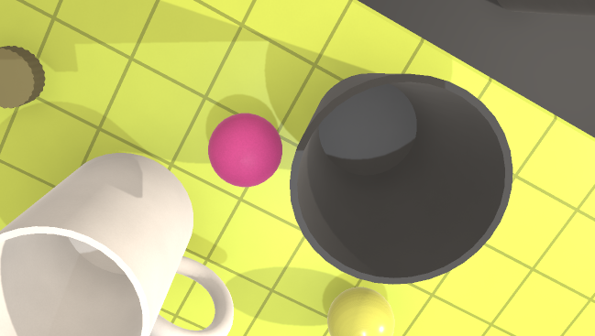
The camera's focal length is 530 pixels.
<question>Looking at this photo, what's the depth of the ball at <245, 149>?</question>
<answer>approximately 26.4 centimetres</answer>
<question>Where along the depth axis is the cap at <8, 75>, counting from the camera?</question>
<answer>approximately 27.7 centimetres</answer>
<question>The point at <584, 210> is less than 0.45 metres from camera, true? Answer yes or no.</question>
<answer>yes</answer>
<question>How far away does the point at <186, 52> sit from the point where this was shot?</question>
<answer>approximately 28.7 centimetres</answer>
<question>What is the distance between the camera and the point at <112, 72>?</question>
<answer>approximately 29.0 centimetres</answer>
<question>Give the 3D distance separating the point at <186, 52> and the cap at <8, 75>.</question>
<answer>approximately 9.3 centimetres</answer>
